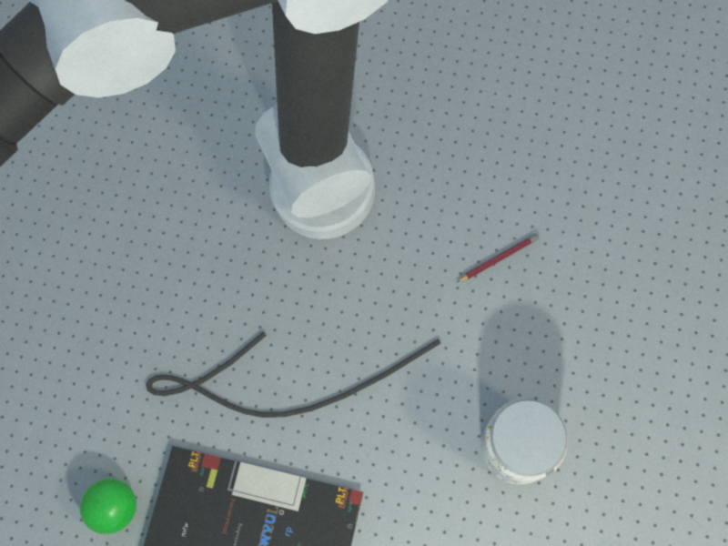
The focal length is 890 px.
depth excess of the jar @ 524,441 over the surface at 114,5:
7.9 inches
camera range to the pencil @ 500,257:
38.7 inches
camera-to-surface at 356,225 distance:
39.5 inches
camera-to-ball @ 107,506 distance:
35.1 inches
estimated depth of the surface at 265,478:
36.6 inches
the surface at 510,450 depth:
32.3 inches
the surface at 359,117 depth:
41.3 inches
